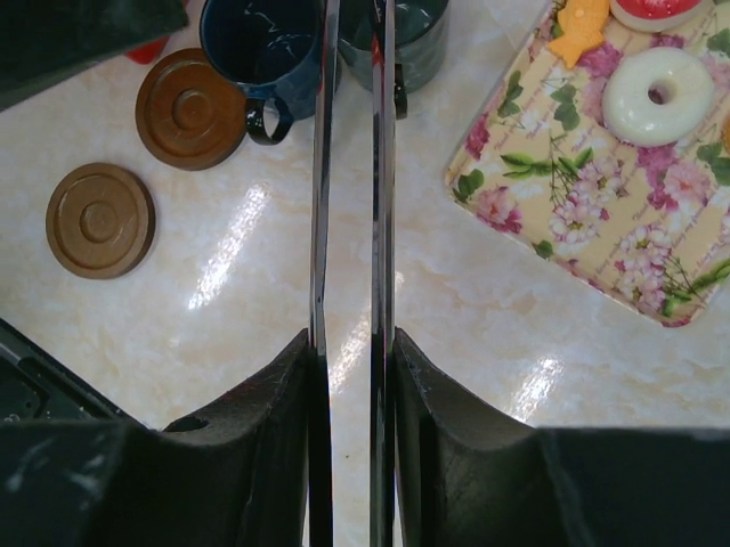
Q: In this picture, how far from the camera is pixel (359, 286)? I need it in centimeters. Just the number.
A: 38.1
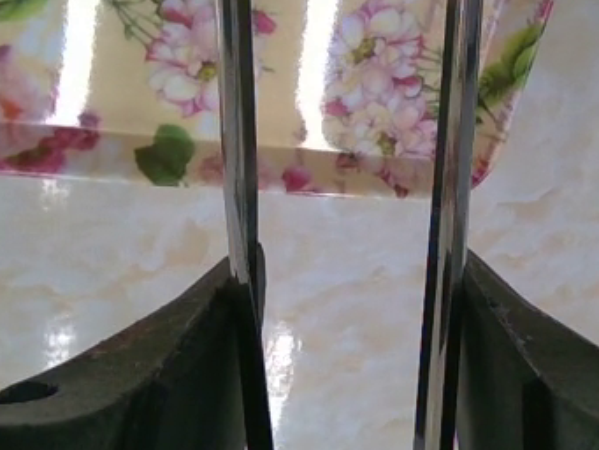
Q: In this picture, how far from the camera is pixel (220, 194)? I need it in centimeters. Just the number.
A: 25.4
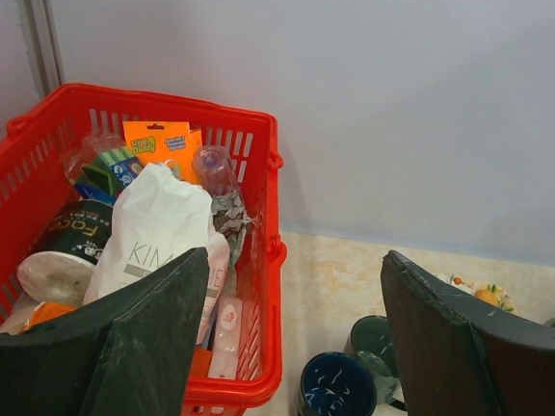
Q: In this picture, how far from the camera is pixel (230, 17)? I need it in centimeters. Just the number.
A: 52.9
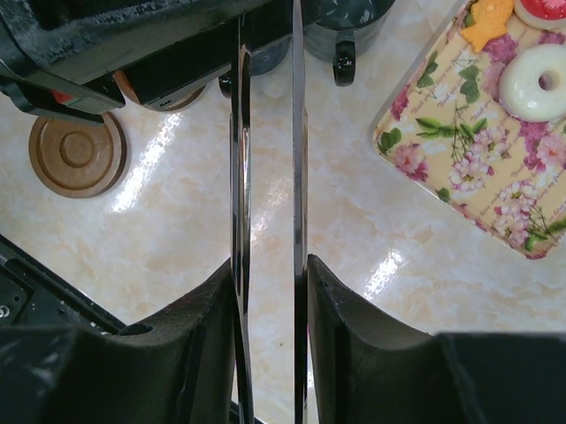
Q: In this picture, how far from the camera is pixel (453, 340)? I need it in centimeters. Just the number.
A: 3.4
